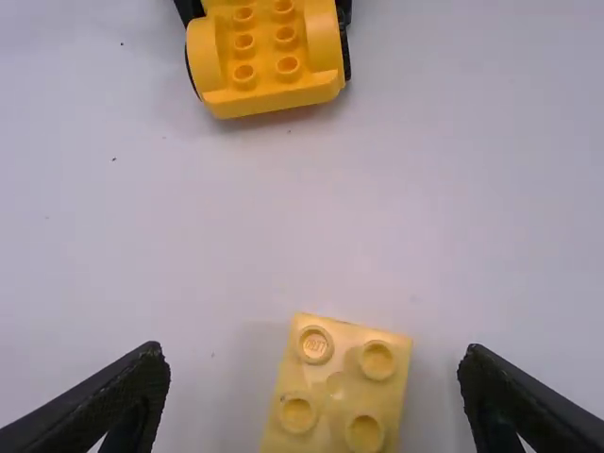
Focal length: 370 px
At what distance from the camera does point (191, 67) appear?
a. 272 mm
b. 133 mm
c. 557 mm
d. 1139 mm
b. 133 mm
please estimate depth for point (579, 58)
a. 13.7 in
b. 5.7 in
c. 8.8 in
b. 5.7 in
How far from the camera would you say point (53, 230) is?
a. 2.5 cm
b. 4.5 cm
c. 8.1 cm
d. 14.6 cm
d. 14.6 cm
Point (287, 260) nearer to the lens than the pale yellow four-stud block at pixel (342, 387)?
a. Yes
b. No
b. No
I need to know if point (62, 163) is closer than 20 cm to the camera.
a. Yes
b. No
a. Yes
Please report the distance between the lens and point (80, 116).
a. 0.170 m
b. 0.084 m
a. 0.170 m
